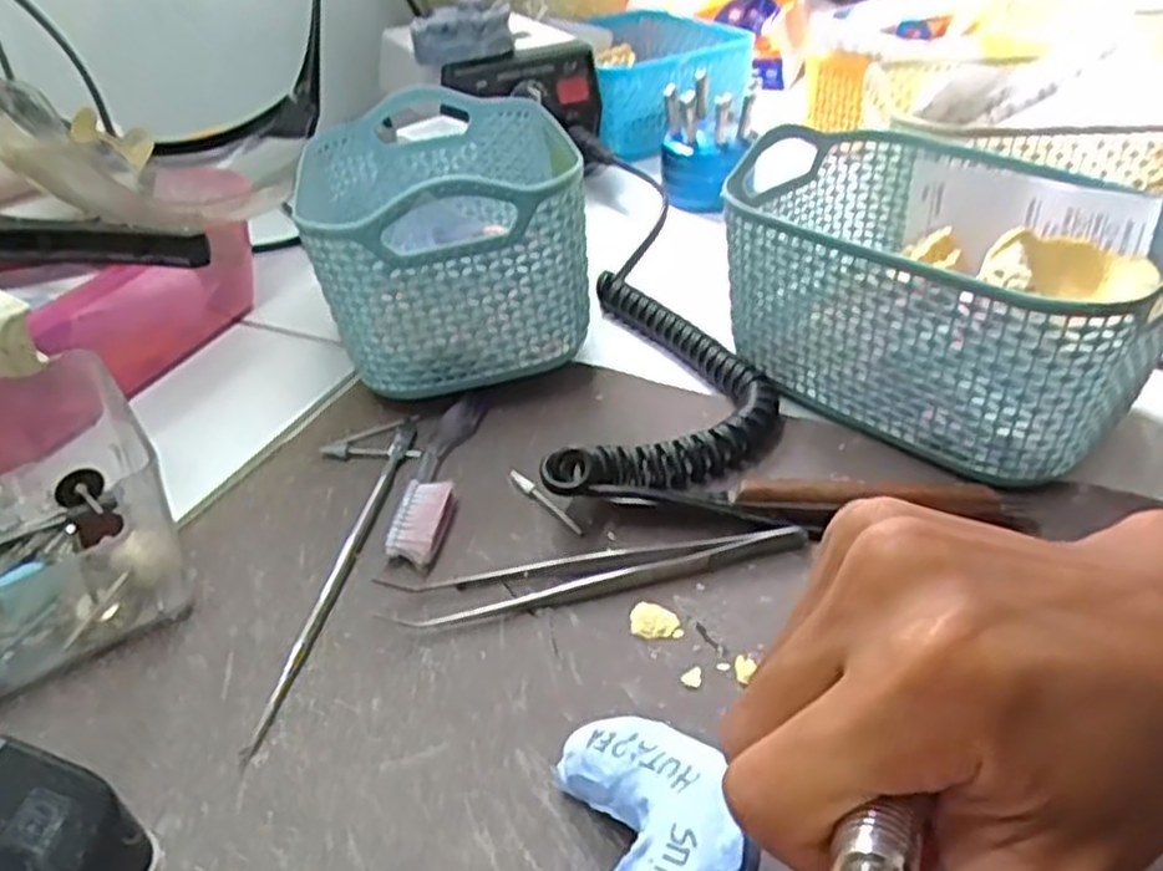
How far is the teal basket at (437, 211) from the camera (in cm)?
43.7
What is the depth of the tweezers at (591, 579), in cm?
30.9
